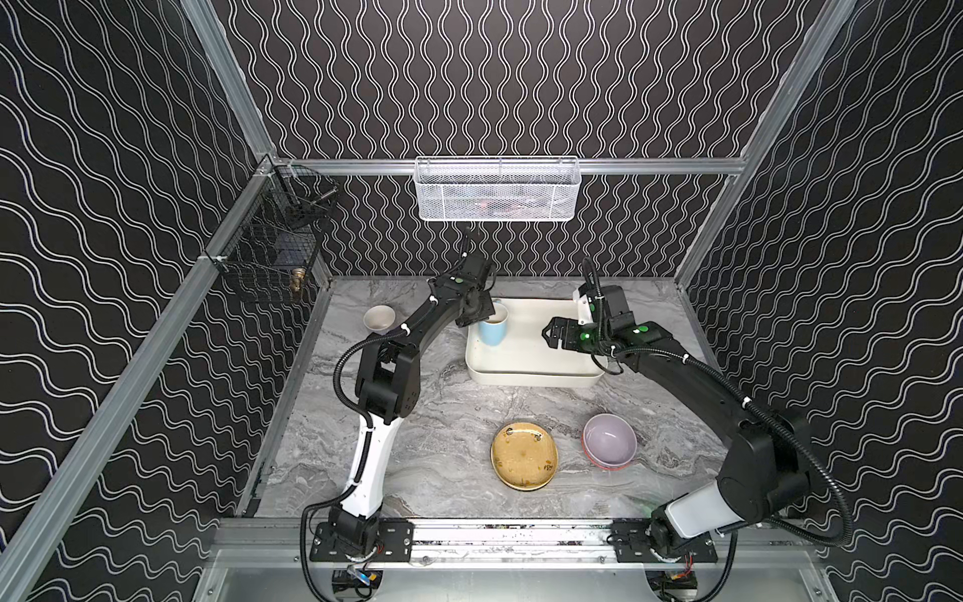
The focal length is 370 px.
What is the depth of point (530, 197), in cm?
96.6
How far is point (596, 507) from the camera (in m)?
0.804
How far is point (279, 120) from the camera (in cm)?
88.2
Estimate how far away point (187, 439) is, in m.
0.697
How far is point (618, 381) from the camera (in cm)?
100.2
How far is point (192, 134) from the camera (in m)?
0.702
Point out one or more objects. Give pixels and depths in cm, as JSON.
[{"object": "lavender bowl", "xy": [609, 440], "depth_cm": 85.7}, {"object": "red patterned bowl", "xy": [593, 460], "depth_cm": 80.3}, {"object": "aluminium frame corner post", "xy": [250, 114], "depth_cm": 83.6}, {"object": "yellow round plate", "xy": [524, 456], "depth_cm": 84.7}]
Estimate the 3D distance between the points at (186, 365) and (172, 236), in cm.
23.3
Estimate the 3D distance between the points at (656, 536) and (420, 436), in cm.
52.7
